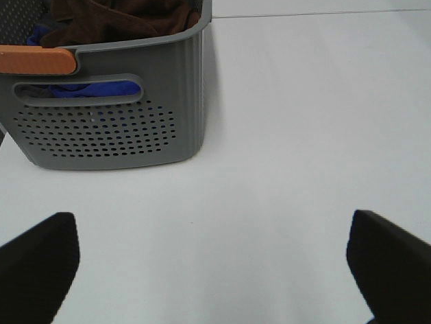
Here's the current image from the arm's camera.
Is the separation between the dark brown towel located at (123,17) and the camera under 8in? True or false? false
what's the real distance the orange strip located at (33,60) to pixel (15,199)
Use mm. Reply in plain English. A string stretched from the orange strip located at (33,60) to pixel (15,199) would measure 208mm.
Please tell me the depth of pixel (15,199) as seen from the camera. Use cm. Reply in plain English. Measured from the camera, pixel (15,199) is 41.6cm away.
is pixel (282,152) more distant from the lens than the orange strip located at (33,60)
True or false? true
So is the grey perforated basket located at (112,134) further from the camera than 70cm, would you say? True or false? false
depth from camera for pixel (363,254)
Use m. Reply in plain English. In this image, the depth of pixel (363,254) is roughly 0.113m.
